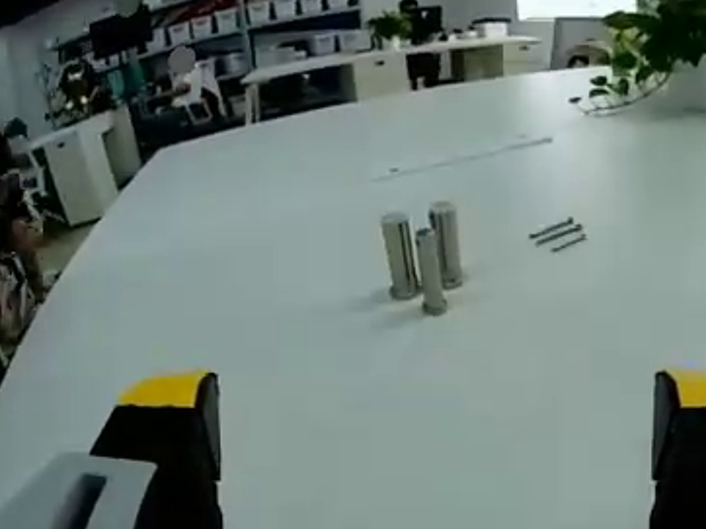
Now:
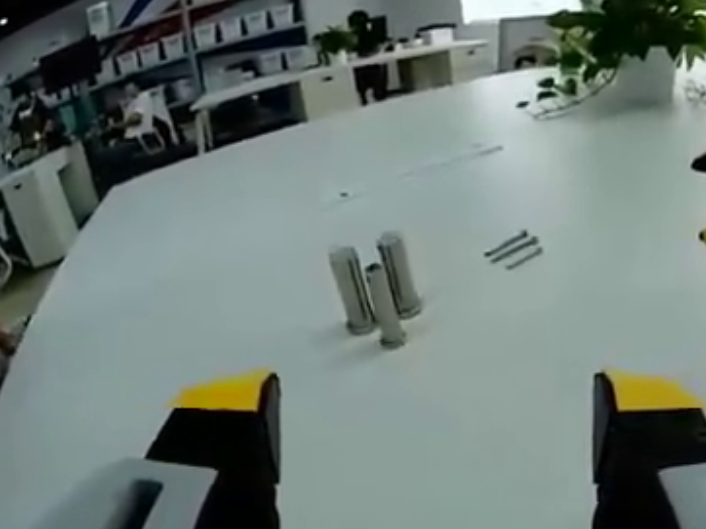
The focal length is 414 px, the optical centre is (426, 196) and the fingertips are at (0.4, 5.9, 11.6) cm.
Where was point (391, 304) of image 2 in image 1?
[437, 271]
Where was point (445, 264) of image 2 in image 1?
[491, 242]
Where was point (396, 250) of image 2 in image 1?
[447, 220]
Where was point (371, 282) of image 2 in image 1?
[421, 246]
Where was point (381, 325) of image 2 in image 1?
[425, 291]
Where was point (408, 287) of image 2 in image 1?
[454, 258]
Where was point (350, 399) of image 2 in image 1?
[388, 361]
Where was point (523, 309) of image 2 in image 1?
[565, 291]
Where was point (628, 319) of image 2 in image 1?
[667, 314]
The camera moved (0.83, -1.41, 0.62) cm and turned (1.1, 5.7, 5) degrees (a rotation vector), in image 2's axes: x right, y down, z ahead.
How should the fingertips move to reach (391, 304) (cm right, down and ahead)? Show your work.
Same point in image 1: (437, 271)
Lens distortion: small
Corrected for the turn = (437, 271) rotated by (-1.1, -5.7, -5) degrees = (403, 280)
Disparity in y = 280 - 304 = -24 px
Pixels from centre = 280 - 196 = 84 px
Depth = (focal length * move down - pixels from centre * move ahead) / disparity = (414 * (-1.41) - 84 * 0.62) / (-24) = (-583.74 - 52.08) / (-24) = -635.82 / (-24) = 26.5 cm
Right of the camera = (x - centre x) * depth / focal length = (391 - 426) * 26.5 / 414 = -2.2 cm
Down from the camera = (y - centre y) * depth / focal length = (304 - 196) * 26.5 / 414 = 6.9 cm
Offset = (right, down, depth) - fingertips = (-2.2, 6.9, 26.5) - (0.4, 5.9, 11.6) = (-2.6, 1.0, 14.9) cm
Would the fingertips close on that exact spot? no
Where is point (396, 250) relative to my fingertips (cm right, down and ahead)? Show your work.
Same point in image 1: (447, 220)
Lens distortion: small
Corrected for the turn = (447, 220) rotated by (-1.1, -5.7, -5) degrees = (408, 228)
Disparity in y = 228 - 250 = -22 px
Pixels from centre = 228 - 196 = 32 px
Depth = (focal length * move down - pixels from centre * move ahead) / disparity = (414 * (-1.41) - 32 * 0.62) / (-22) = (-583.74 - 19.84) / (-22) = -603.58 / (-22) = 27.4 cm
Right of the camera = (x - centre x) * depth / focal length = (396 - 426) * 27.4 / 414 = -2.0 cm
Down from the camera = (y - centre y) * depth / focal length = (250 - 196) * 27.4 / 414 = 3.6 cm
Offset = (right, down, depth) - fingertips = (-2.0, 3.6, 27.4) - (0.4, 5.9, 11.6) = (-2.4, -2.3, 15.8) cm
Would the fingertips close on that exact spot? no
